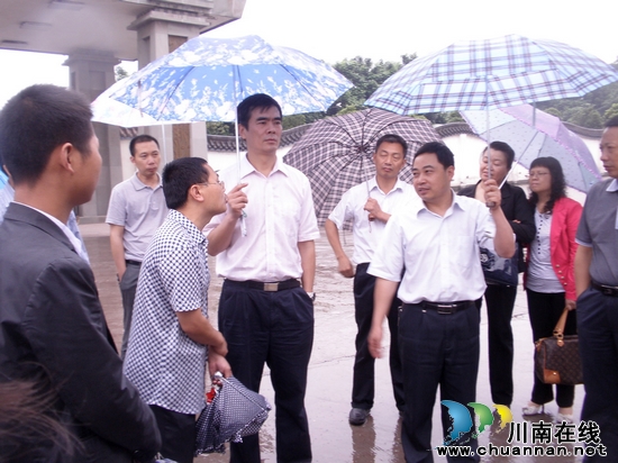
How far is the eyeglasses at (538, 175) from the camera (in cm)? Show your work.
Opposite edges: (529, 174), (549, 175)
Actual size: about 12.3 cm
Size in the image = sqrt((549 - 529)^2 + (175 - 174)^2) = 20 px
Focal length: about 660 px
Depth = focal length * actual size / size in the image = 660 * 12.3 / 20 = 405.9 cm
